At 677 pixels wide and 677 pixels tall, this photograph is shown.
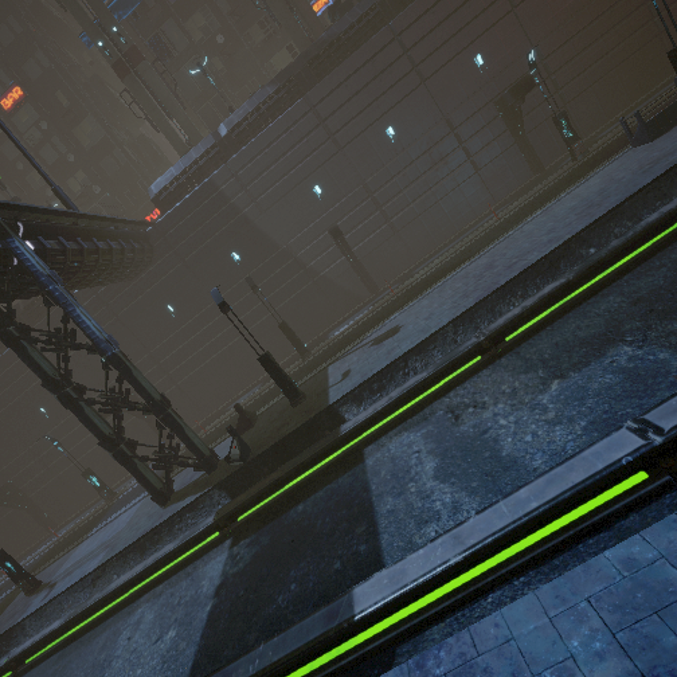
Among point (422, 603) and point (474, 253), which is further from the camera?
point (474, 253)

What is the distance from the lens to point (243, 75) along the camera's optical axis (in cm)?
3596

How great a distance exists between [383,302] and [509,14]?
1793cm

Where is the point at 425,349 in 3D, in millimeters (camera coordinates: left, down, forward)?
(-2816, 417, 14285)

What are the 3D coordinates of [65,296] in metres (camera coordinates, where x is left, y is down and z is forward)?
(10.01, -1.51, 15.41)

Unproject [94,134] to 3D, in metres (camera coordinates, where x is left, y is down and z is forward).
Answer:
(20.69, -17.09, 36.65)

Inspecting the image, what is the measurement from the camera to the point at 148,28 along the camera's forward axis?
111 ft

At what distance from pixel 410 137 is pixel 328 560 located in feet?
82.0

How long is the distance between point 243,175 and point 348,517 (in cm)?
2283

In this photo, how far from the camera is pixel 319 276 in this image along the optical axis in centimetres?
2830

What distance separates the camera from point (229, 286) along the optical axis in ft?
93.5

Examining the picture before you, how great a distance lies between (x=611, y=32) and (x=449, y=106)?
31.3 feet

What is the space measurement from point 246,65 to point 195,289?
66.5 feet

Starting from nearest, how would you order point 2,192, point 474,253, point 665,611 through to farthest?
point 665,611 → point 474,253 → point 2,192

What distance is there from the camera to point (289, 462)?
44.3 ft

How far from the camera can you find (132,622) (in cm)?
1245

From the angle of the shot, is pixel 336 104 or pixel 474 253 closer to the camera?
pixel 474 253

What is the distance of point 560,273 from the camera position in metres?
13.6

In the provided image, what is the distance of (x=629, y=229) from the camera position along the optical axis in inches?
492

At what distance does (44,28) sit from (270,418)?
4384 cm

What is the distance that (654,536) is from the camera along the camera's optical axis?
441 cm

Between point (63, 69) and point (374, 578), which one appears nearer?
point (374, 578)

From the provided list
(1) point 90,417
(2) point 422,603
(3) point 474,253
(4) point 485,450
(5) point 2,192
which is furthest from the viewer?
(5) point 2,192
